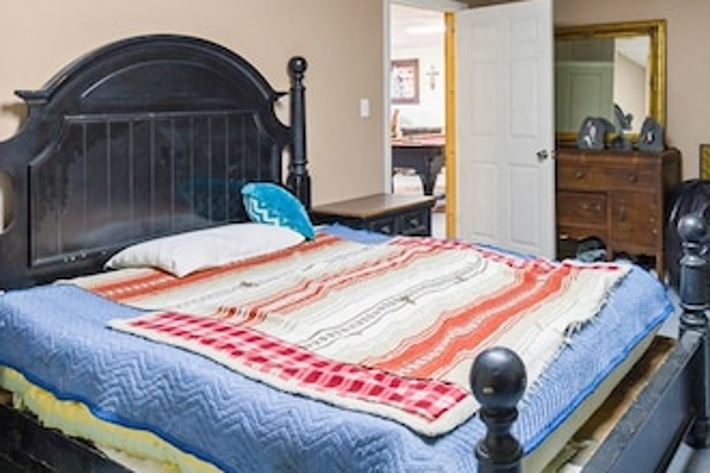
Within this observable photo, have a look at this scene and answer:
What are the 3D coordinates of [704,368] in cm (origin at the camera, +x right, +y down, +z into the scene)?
(126, 48, 240)

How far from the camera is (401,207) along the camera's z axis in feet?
12.9

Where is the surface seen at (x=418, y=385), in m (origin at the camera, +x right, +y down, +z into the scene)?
(0.15, 0.34, 1.62)

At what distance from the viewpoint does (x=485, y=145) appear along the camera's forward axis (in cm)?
502

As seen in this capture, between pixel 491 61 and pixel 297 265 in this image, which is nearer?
pixel 297 265

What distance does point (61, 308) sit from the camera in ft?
8.15

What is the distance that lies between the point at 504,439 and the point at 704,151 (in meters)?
4.01

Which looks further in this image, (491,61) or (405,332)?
(491,61)

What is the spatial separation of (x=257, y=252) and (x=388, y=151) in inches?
66.1

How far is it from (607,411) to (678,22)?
3.50 metres

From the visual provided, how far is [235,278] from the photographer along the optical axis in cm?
277

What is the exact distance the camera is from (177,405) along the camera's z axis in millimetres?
1828

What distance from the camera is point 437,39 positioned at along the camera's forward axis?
965 cm

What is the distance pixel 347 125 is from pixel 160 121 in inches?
51.0

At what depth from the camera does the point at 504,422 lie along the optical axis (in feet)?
3.95

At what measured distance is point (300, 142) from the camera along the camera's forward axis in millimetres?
3839

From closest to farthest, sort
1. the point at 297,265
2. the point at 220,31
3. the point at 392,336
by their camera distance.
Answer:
1. the point at 392,336
2. the point at 297,265
3. the point at 220,31

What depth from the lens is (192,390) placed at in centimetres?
181

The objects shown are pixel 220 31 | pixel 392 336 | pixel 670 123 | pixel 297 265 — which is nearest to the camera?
pixel 392 336

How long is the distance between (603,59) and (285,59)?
2462 millimetres

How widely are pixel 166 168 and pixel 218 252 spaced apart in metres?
0.53

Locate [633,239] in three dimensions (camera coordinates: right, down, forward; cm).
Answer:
(189, 3, 449)

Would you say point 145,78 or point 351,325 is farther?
point 145,78
